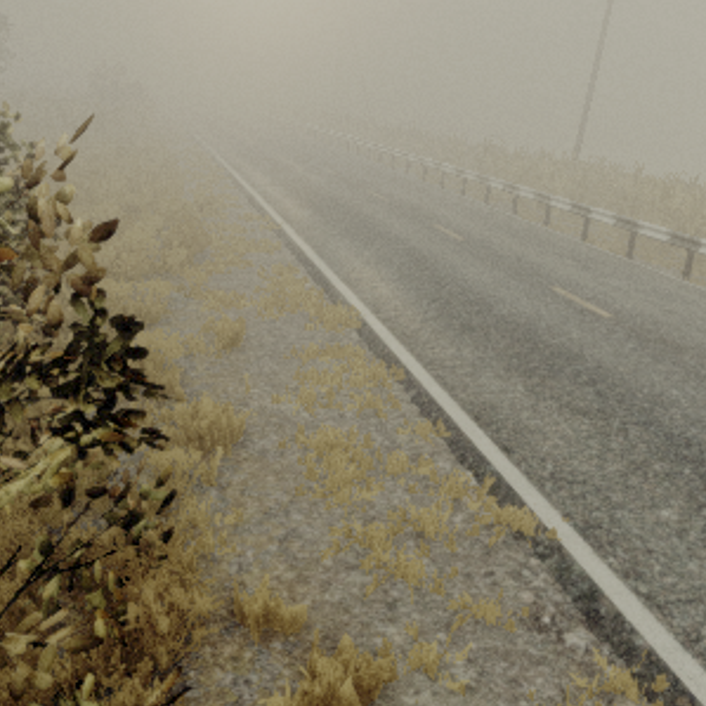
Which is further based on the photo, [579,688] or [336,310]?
[336,310]

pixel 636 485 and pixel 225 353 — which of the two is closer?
pixel 636 485

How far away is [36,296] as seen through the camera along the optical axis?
288cm

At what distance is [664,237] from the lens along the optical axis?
1558cm

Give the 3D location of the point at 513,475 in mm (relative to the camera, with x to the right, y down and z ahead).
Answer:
(1389, 1037, 6412)

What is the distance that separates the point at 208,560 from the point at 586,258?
41.0 feet

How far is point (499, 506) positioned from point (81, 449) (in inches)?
138

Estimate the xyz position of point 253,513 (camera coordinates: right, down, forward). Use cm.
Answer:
(-74, 122, 594)

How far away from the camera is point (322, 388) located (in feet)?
27.5

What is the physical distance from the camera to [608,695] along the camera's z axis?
14.1ft

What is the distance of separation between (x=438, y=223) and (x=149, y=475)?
13.2m

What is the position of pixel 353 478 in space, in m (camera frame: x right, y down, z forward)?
(0.02, 1.03, 6.40)

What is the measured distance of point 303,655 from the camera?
14.8 ft

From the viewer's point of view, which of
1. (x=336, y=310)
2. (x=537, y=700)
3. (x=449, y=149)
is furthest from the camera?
(x=449, y=149)

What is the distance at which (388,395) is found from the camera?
8.02 meters

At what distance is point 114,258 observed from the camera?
1240cm

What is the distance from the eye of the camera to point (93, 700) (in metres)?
3.76

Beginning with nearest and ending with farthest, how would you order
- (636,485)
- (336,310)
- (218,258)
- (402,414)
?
(636,485) → (402,414) → (336,310) → (218,258)

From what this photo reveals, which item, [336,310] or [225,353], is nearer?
[225,353]

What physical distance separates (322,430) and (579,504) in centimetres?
240

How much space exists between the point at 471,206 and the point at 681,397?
1510 cm

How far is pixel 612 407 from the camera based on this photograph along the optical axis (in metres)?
7.79
